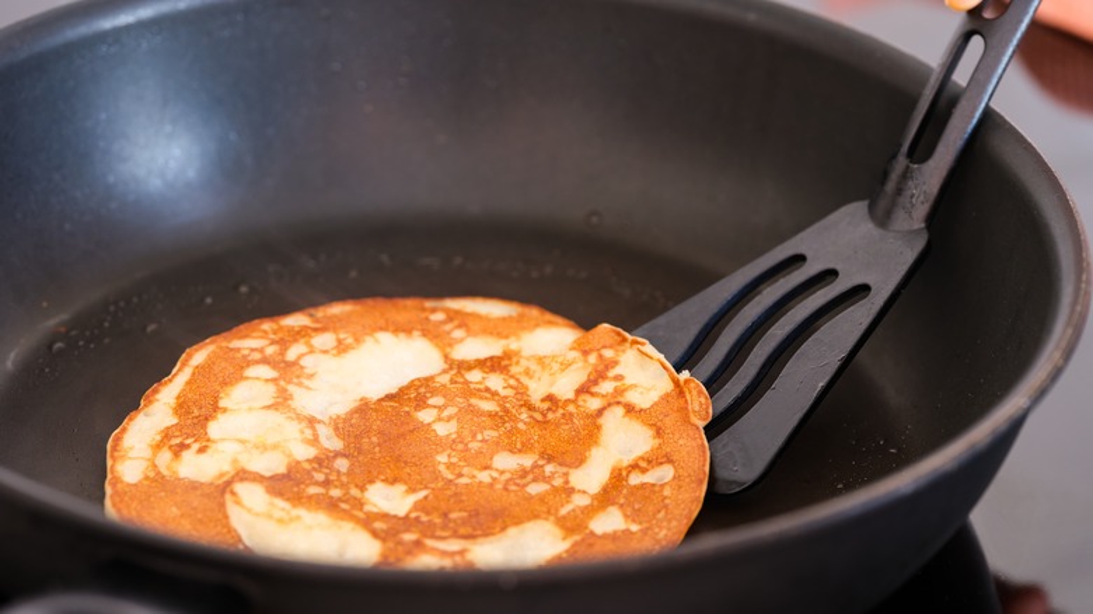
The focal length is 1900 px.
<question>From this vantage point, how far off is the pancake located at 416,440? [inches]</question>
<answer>It's roughly 17.7 in from the lens.</answer>
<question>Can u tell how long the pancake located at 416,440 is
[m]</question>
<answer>It's 0.140 m long.</answer>
